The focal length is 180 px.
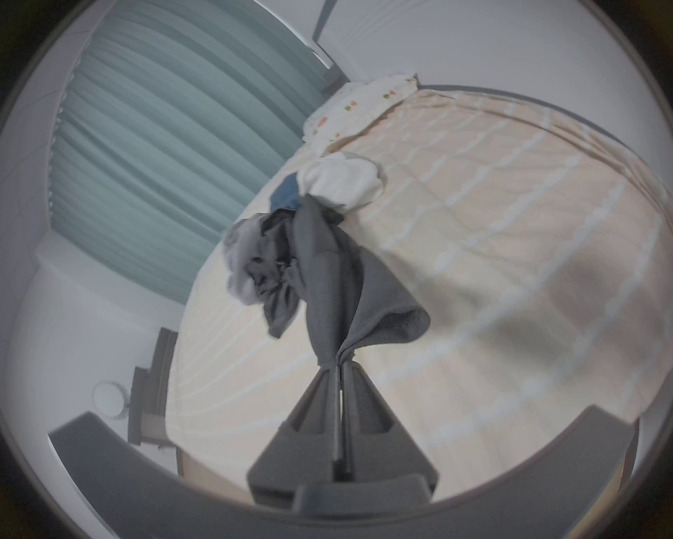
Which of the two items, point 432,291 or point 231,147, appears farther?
point 231,147

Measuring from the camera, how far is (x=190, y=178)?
1.187 metres

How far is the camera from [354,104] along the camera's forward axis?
455mm

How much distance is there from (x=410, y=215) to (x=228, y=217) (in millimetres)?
1772

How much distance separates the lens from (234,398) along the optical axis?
338 millimetres

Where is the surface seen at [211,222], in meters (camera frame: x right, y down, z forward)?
(-1.213, -0.461, 1.535)

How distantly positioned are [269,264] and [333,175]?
0.714 ft

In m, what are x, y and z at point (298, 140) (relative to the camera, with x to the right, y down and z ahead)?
(-0.289, -1.002, 1.214)

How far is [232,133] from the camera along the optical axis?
1044mm

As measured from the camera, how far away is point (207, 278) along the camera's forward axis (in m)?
1.074

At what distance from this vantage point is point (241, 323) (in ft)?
1.495

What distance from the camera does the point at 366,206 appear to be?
0.328 metres

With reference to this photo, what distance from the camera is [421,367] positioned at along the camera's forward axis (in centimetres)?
15.9

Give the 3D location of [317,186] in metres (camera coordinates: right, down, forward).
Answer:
(-0.035, -0.155, 0.318)

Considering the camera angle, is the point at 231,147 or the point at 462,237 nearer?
the point at 462,237

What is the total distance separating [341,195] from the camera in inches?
12.34

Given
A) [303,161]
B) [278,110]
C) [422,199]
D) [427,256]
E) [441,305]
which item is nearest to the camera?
[441,305]

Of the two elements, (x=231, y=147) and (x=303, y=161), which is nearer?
(x=303, y=161)

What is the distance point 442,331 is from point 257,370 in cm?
34.5

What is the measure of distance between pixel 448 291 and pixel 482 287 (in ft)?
0.116

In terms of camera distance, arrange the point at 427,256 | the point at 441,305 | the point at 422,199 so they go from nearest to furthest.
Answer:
the point at 441,305 < the point at 427,256 < the point at 422,199

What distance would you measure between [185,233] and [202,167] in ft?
2.431

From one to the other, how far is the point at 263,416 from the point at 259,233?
0.379 m
